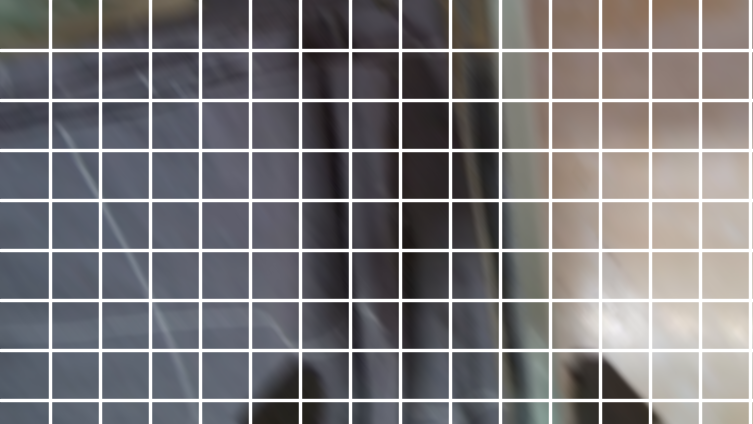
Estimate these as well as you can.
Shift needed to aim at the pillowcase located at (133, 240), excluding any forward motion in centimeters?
9.6 to the left; 0.8 up
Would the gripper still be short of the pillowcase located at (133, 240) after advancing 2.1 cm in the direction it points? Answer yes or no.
Yes
